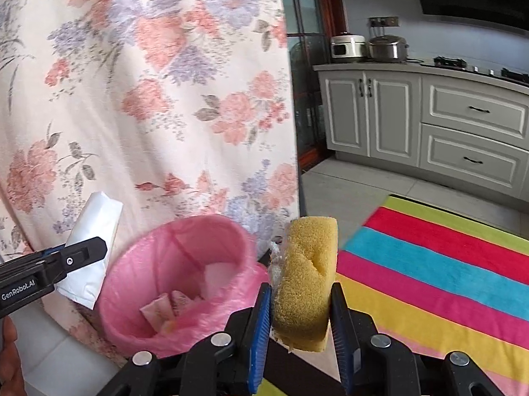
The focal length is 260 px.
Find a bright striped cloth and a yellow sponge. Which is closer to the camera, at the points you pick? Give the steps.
Bright striped cloth: at (441, 281), depth ≈ 31.6 cm
Yellow sponge: at (310, 255), depth ≈ 12.5 cm
Compare the depths: 12.5 < 31.6
Answer: yellow sponge
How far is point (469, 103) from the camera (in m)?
1.135
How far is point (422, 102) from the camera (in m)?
1.341
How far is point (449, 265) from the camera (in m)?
0.334
